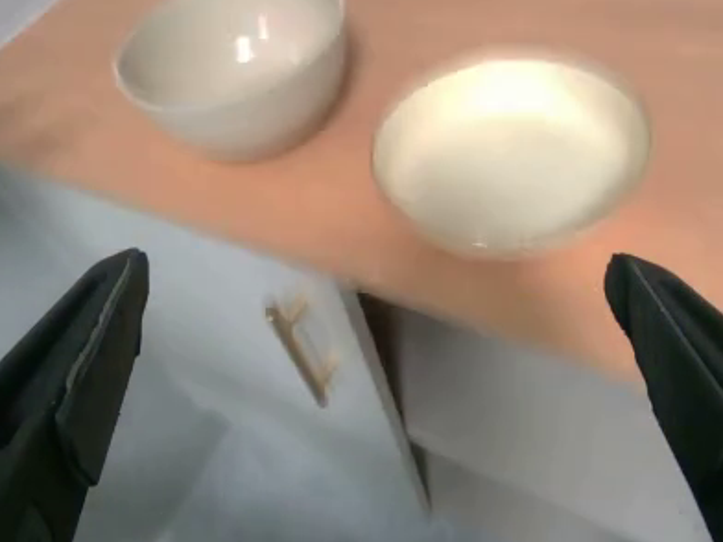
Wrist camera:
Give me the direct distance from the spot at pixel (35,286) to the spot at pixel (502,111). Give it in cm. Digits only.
52.5

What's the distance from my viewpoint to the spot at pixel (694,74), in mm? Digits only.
396

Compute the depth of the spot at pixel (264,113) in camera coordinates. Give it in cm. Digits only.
36.9

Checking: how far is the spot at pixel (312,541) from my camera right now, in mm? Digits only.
990

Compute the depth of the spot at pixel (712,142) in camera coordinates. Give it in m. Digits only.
0.352

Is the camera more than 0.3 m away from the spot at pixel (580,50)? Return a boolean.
True

